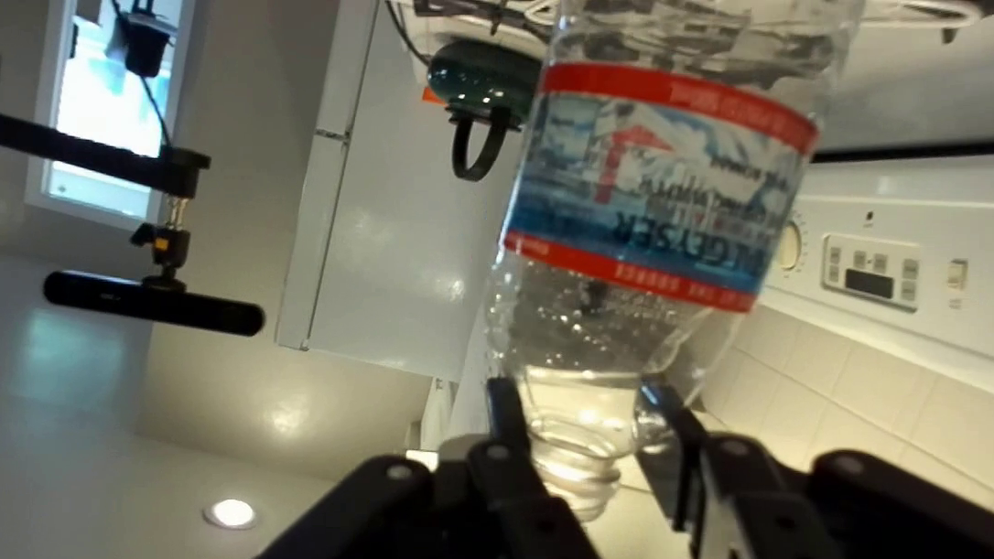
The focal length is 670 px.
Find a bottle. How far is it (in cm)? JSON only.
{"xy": [687, 80], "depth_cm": 12.0}
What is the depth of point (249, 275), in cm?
249.1
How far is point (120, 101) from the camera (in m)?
4.591
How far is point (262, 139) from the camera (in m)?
2.423
